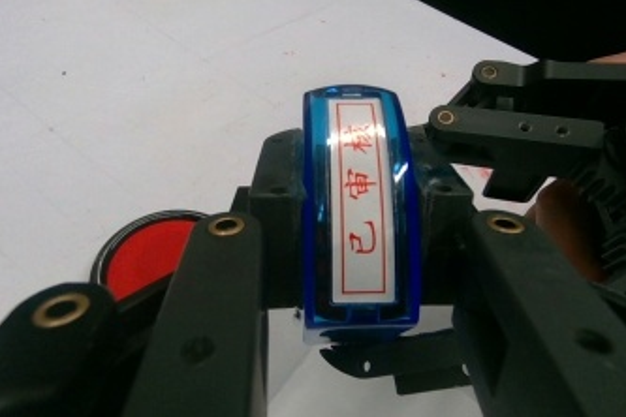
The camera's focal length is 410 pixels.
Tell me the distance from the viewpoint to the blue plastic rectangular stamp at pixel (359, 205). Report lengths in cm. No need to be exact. Roughly 9 centimeters.
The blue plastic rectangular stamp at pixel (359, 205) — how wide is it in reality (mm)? Something like 24 millimeters.
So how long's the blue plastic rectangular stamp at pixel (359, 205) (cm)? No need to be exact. Somewhere around 6 centimeters.
